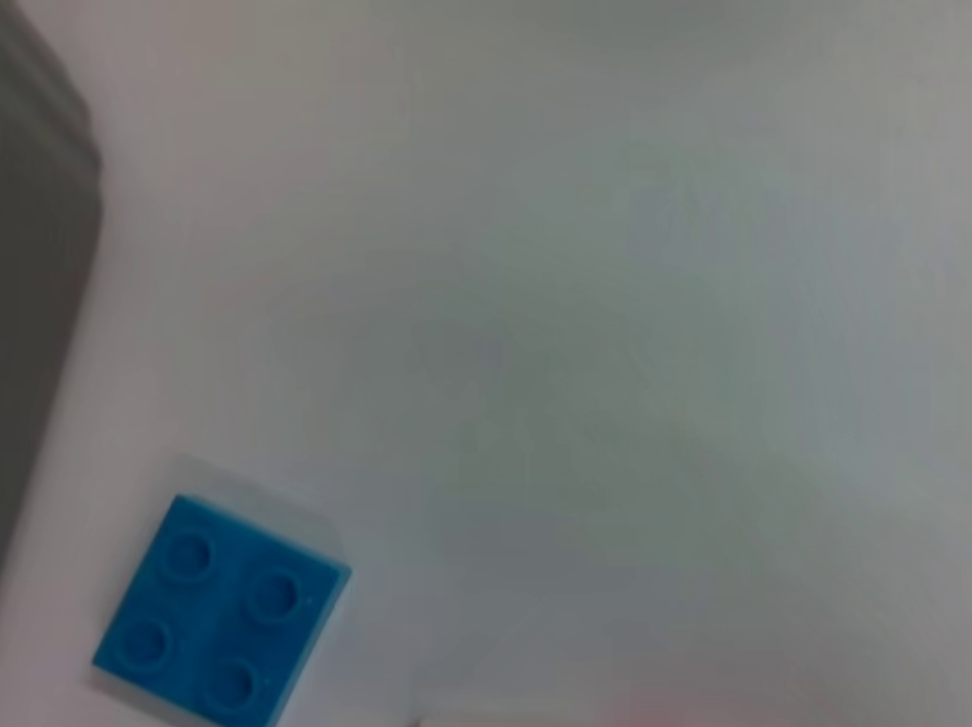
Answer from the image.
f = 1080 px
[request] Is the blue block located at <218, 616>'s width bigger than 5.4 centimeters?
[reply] no
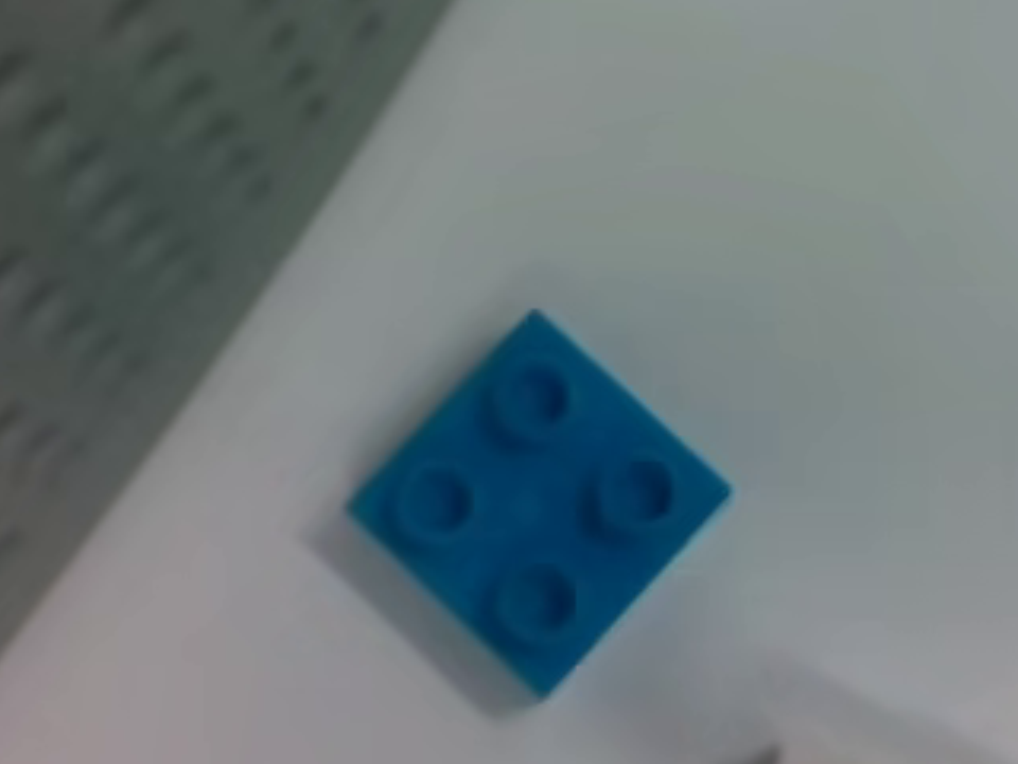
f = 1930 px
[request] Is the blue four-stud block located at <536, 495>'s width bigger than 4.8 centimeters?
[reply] no
